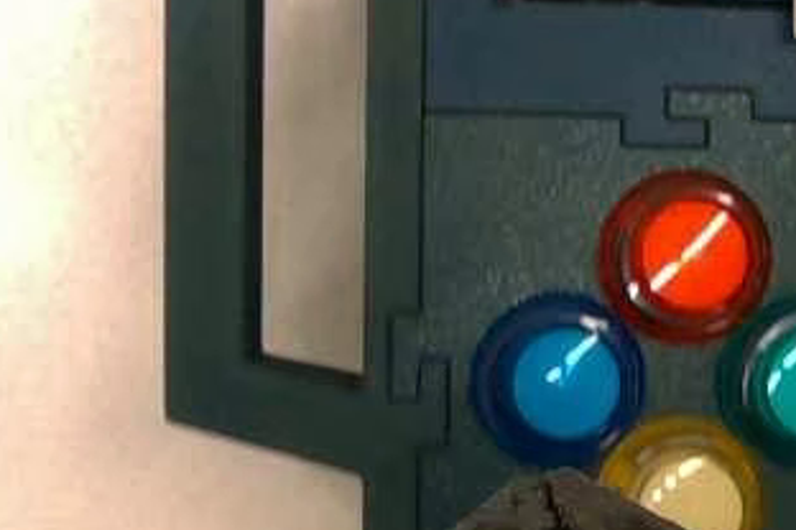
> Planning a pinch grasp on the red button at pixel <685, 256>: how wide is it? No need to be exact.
Approx. 32 mm
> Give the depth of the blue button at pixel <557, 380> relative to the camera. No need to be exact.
Approx. 200 mm
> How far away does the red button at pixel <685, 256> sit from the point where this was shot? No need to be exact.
Approx. 200 mm
